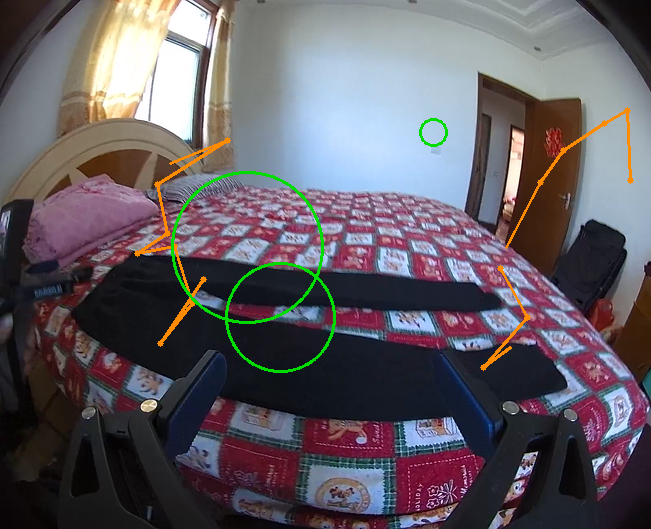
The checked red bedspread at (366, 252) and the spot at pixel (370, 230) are 17.4 cm apart.
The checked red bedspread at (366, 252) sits 62.5 cm from the camera.
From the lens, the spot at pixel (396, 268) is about 56.4 cm away.
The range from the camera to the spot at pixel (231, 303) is 40.5 cm.
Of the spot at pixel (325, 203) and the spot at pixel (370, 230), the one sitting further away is the spot at pixel (325, 203).
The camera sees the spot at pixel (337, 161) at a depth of 227.6 cm.
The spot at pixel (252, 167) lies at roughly 235.1 cm from the camera.
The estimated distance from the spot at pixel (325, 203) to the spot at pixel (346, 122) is 148.8 cm.
